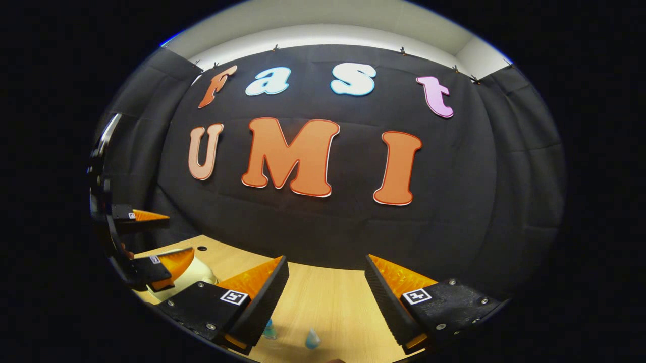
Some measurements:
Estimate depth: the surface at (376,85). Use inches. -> 19.3 inches.
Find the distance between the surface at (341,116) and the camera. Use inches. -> 20.3 inches.
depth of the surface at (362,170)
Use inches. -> 20.5 inches.
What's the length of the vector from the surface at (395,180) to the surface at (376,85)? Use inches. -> 16.5 inches.
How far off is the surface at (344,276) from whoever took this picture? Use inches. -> 22.3 inches.
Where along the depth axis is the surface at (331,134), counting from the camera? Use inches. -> 20.4 inches.
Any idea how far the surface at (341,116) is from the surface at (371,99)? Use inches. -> 5.6 inches.
